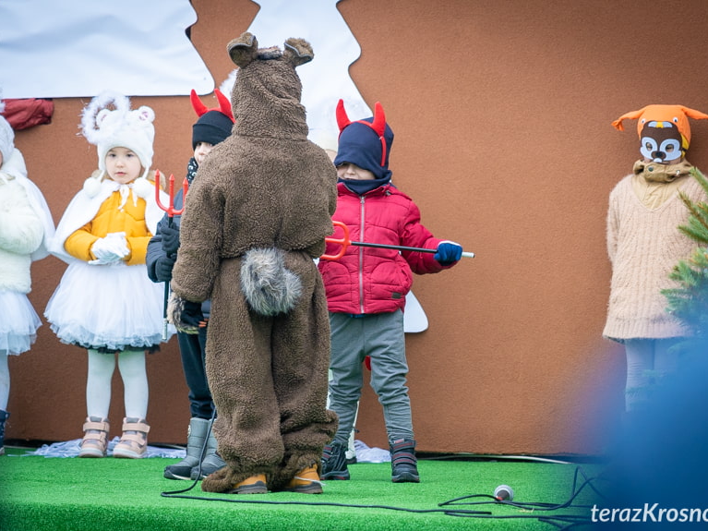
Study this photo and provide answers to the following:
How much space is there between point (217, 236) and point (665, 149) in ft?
13.6

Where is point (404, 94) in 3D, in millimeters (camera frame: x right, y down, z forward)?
(304, -1021, 11024)

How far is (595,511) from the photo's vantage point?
1917 mm

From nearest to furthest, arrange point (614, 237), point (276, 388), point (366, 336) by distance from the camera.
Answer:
point (276, 388) → point (366, 336) → point (614, 237)

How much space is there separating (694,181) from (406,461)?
283cm

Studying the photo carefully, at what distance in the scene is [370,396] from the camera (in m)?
10.9

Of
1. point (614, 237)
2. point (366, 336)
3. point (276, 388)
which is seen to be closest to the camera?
point (276, 388)

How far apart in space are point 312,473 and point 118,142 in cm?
425

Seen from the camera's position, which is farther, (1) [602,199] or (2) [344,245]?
(1) [602,199]

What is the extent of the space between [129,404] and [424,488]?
10.7ft

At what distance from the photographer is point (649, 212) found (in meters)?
9.91

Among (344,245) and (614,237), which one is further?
(614,237)

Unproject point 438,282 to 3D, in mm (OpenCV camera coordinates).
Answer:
(497, 98, 10915)

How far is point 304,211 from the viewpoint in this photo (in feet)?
21.7

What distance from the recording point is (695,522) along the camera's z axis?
69.2 inches

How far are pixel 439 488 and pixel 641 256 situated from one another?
2.97 m

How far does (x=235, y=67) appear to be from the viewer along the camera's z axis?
444 inches

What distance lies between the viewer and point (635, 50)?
10.6 m

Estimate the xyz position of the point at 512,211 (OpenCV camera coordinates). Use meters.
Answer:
(0.93, -0.32, 10.79)

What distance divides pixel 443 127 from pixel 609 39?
110 centimetres

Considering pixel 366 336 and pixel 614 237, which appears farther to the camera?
pixel 614 237

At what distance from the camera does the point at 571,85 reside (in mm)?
10737

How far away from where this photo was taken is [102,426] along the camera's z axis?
10.2 m
